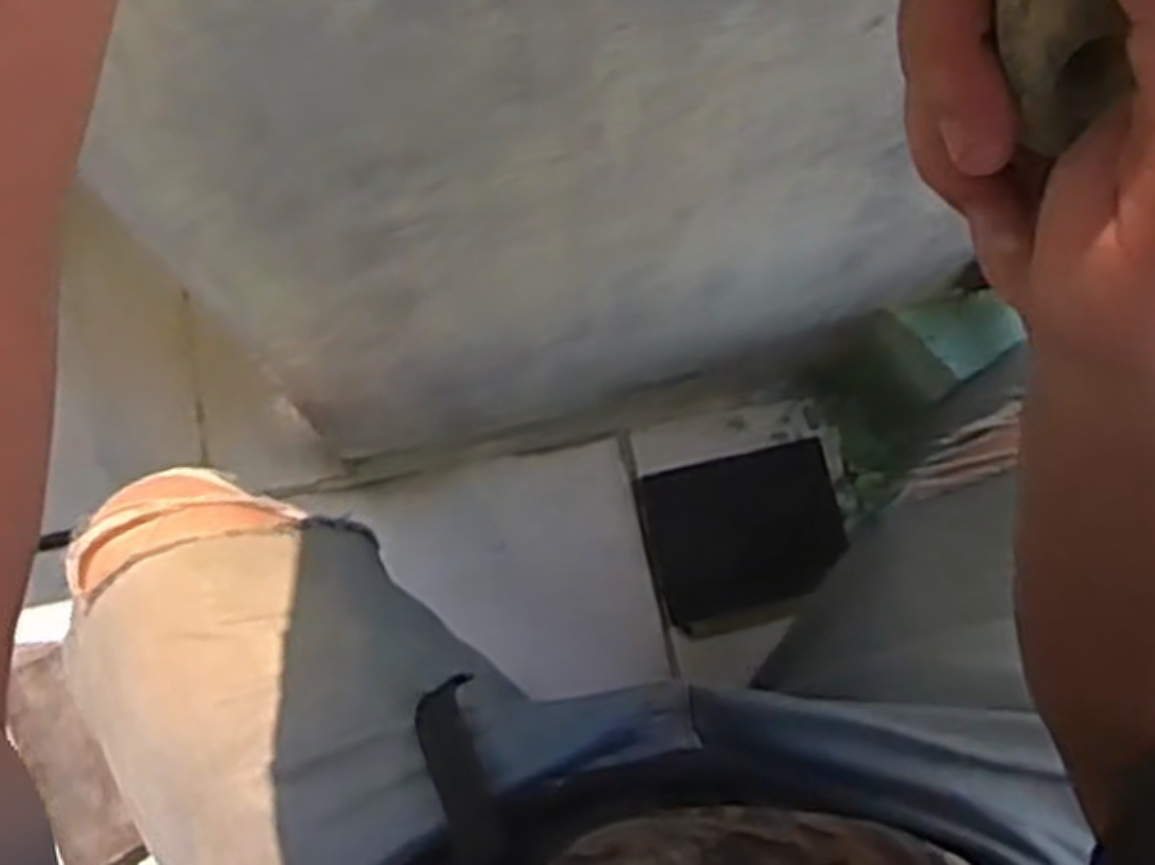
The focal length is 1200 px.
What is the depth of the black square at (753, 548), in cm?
87.4
